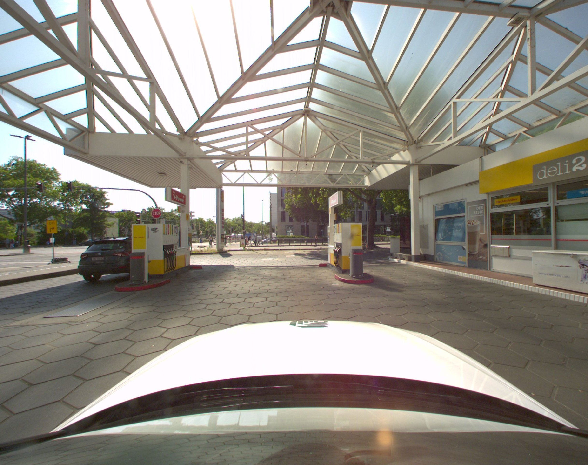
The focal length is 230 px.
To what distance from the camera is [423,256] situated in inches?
469

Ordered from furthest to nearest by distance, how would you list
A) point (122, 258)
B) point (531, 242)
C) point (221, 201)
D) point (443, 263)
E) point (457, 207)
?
point (221, 201) → point (443, 263) → point (457, 207) → point (122, 258) → point (531, 242)

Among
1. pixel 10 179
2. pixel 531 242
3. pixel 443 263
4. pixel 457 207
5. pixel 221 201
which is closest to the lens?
pixel 531 242

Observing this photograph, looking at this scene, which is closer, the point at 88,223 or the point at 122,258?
the point at 122,258

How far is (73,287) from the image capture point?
7.72 metres

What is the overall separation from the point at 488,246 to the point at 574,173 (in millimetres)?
3417

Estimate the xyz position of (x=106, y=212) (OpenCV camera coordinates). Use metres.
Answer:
(-46.15, -4.91, 60.25)

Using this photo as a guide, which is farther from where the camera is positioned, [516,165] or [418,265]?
[418,265]

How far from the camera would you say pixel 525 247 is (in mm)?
6935

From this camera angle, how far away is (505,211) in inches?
307

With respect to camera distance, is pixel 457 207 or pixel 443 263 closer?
pixel 457 207

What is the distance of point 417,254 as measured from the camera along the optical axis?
37.2 feet

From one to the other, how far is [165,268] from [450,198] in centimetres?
1187

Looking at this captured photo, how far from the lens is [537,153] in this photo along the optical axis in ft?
20.8

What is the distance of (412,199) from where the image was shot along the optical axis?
11.5 m

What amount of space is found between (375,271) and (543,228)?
524 centimetres

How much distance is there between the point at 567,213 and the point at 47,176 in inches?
3346

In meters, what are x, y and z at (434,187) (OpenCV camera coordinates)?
(6.80, -2.15, 10.91)

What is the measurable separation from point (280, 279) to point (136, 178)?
1145 cm

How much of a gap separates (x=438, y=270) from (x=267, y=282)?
22.4ft

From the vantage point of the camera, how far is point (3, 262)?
19433 millimetres

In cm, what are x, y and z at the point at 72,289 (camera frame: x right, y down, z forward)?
(-660, 169, 735)

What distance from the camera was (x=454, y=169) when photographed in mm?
9651
